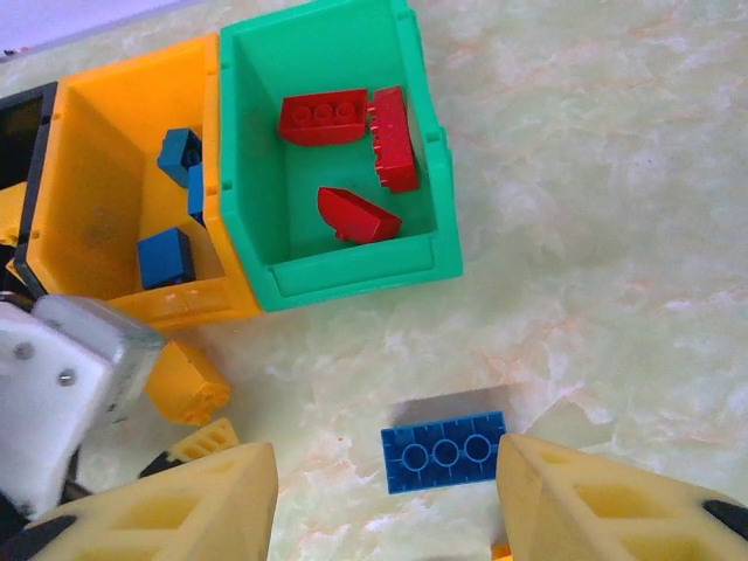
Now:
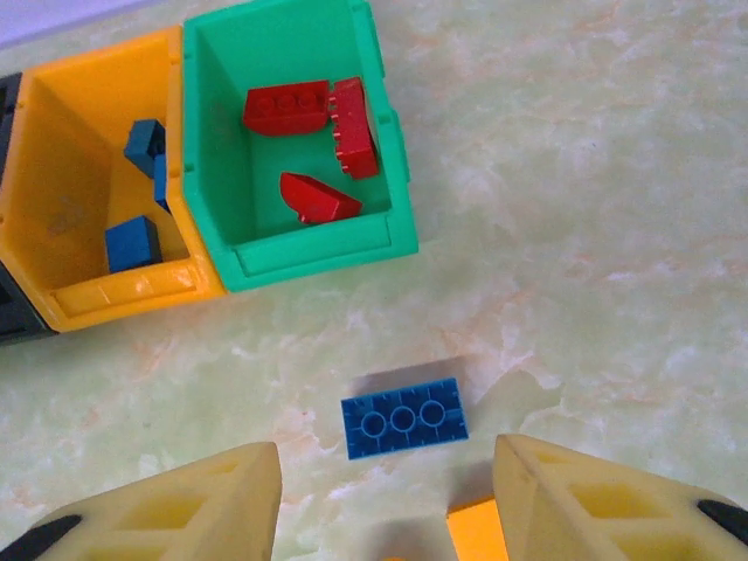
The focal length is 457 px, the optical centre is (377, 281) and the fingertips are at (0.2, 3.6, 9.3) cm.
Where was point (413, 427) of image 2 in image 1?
[456, 461]
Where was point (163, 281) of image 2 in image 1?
[197, 298]
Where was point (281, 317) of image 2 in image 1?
[316, 337]
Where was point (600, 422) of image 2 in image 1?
[655, 462]
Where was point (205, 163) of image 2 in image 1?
[242, 179]
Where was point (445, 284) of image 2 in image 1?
[489, 308]
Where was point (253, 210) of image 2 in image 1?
[287, 224]
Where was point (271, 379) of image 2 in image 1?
[306, 401]
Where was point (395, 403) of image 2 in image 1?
[437, 434]
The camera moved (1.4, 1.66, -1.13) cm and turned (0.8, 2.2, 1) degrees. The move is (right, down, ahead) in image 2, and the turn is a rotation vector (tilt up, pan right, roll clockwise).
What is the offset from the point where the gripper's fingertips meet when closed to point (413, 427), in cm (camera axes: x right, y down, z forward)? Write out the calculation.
In image 1: (456, 461)
Lens distortion: small
With the camera's turn undone = (456, 461) rotated by (-0.8, -2.2, -1) degrees = (442, 466)
Disparity in y = 466 - 427 = 39 px
Pixels from centre = 466 - 281 = 185 px
Depth = (focal length · move down - pixels from centre · move ahead) / disparity = (457 · 1.66 - 185 · (-1.13)) / 39 = (758.62 - (-209.05)) / 39 = 967.67 / 39 = 24.8 cm
Right of the camera = (x - centre x) · depth / focal length = (413 - 377) · 24.8 / 457 = 2.0 cm
Down from the camera = (y - centre y) · depth / focal length = (427 - 281) · 24.8 / 457 = 7.9 cm
From the fingertips = (right, down, depth) - fingertips = (2.0, 7.9, 24.8) - (0.2, 3.6, 9.3) = (1.8, 4.3, 15.5) cm
Between the fingers? no
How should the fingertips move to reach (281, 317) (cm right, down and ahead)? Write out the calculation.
In image 1: (316, 337)
Lens distortion: small
With the camera's turn undone = (316, 337) rotated by (-0.8, -2.2, -1) degrees = (299, 345)
Disparity in y = 345 - 317 = 28 px
Pixels from centre = 345 - 281 = 64 px
Depth = (focal length · move down - pixels from centre · move ahead) / disparity = (457 · 1.66 - 64 · (-1.13)) / 28 = (758.62 - (-72.32)) / 28 = 830.94 / 28 = 29.7 cm
Right of the camera = (x - centre x) · depth / focal length = (281 - 377) · 29.7 / 457 = -6.2 cm
Down from the camera = (y - centre y) · depth / focal length = (317 - 281) · 29.7 / 457 = 2.3 cm
From the fingertips = (right, down, depth) - fingertips = (-6.2, 2.3, 29.7) - (0.2, 3.6, 9.3) = (-6.4, -1.3, 20.4) cm
Between the fingers? no
